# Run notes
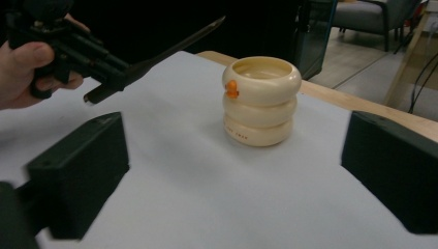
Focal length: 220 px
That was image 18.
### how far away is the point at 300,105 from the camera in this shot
0.40m

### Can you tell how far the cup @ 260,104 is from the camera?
0.27m

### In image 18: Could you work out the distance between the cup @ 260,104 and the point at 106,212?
0.21m

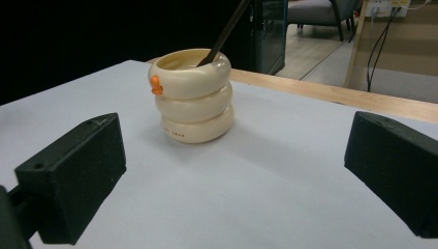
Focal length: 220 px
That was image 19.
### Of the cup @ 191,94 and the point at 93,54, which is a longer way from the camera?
the point at 93,54

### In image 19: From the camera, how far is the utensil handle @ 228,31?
0.24m

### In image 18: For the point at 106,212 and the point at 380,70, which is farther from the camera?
the point at 380,70

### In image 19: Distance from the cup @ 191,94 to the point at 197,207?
0.12m

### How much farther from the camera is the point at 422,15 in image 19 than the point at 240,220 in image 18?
0.81m

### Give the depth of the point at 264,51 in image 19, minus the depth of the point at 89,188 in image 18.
1.58m

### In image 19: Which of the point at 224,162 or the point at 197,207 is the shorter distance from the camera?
the point at 197,207

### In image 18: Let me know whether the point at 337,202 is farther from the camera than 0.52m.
no

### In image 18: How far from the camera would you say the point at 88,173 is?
0.07m

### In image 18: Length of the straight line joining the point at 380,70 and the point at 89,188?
2.81m

